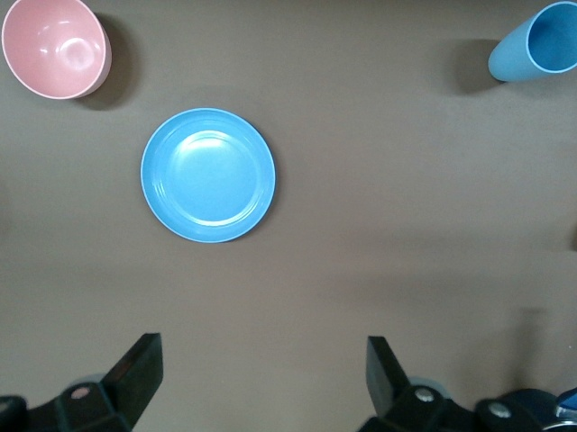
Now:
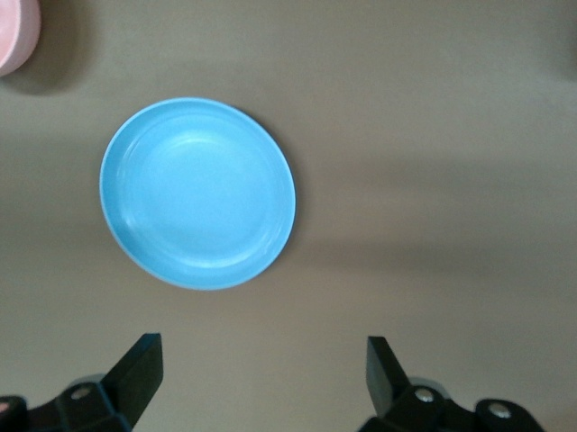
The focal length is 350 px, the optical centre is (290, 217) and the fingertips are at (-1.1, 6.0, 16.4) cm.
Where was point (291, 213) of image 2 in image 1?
[272, 186]
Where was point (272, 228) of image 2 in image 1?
[259, 195]
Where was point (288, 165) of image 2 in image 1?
[270, 154]
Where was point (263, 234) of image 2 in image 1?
[252, 200]
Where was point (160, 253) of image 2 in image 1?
[178, 215]
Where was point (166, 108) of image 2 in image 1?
[189, 115]
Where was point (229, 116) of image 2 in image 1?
[231, 121]
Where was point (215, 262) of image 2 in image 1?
[216, 222]
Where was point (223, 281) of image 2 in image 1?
[221, 236]
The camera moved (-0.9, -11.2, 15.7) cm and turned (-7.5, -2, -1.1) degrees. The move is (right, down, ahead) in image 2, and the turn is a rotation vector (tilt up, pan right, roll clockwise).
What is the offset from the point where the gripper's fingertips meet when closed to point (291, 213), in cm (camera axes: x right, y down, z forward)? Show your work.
Match in image 1: (272, 186)
Lens distortion: small
Corrected for the turn = (272, 186) rotated by (7.5, 2, 1.1) degrees = (285, 139)
Parallax in y = 139 − 213 = -74 px
Pixels from centre = 139 − 217 = -78 px
Depth = (focal length × move down − pixels from centre × move ahead) / parallax = (350 × (-11.2) − (-78) × 15.7) / (-74) = (-3920 − (-1224.6)) / (-74) = -2695.4 / (-74) = 36.4 cm
Right of the camera = (x − centre x) × depth / focal length = (291 − 290) × 36.4 / 350 = 0.1 cm
Down from the camera = (y − centre y) × depth / focal length = (213 − 217) × 36.4 / 350 = -0.4 cm
Offset = (right, down, depth) − fingertips = (0.1, -0.4, 36.4) − (-1.1, 6.0, 16.4) = (1.2, -6.4, 20.0) cm
Between the fingers? no
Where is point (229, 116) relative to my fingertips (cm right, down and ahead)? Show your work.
Match in image 1: (231, 121)
Lens distortion: small
Corrected for the turn = (231, 121) rotated by (7.5, 2, 1.1) degrees = (243, 69)
Parallax in y = 69 − 116 = -47 px
Pixels from centre = 69 − 217 = -148 px
Depth = (focal length × move down − pixels from centre × move ahead) / parallax = (350 × (-11.2) − (-148) × 15.7) / (-47) = (-3920 − (-2323.6)) / (-47) = -1596.4 / (-47) = 34.0 cm
Right of the camera = (x − centre x) × depth / focal length = (229 − 290) × 34.0 / 350 = -5.9 cm
Down from the camera = (y − centre y) × depth / focal length = (116 − 217) × 34.0 / 350 = -9.8 cm
Offset = (right, down, depth) − fingertips = (-5.9, -9.8, 34.0) − (-1.1, 6.0, 16.4) = (-4.8, -15.8, 17.6) cm
Between the fingers? no
